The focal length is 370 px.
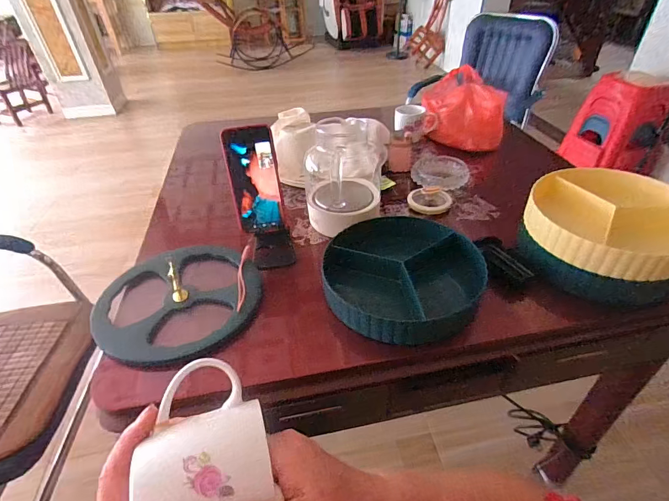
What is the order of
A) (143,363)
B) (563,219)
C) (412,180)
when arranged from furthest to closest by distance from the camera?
(412,180) → (563,219) → (143,363)

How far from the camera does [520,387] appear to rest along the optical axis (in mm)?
597

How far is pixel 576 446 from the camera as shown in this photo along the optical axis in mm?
923

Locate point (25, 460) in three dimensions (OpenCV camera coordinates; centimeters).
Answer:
(-61.7, 42.1, 75.2)

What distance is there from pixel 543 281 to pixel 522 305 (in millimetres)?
50

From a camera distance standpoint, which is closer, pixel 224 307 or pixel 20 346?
pixel 224 307

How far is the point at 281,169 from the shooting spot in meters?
0.898

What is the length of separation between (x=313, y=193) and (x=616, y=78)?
208.3cm

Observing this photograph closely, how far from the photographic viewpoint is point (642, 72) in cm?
208.0

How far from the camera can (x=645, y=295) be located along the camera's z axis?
1.708ft

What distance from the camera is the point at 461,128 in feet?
3.116

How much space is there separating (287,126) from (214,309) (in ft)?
1.617

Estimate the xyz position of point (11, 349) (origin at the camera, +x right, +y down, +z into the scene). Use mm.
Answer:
(-769, 238, 910)

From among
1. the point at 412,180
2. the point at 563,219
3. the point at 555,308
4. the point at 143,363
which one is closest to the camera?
the point at 143,363

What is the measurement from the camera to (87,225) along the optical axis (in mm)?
2194

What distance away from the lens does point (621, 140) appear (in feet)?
6.568

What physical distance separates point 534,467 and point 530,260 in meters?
0.811

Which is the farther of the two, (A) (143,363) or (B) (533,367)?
(B) (533,367)

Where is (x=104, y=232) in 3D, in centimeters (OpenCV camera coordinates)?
(-125.2, -9.6, 209.0)

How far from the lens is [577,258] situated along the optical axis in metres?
0.526

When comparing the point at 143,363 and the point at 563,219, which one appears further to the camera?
the point at 563,219

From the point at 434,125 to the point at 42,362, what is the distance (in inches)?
44.42

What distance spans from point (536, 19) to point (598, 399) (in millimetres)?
1556
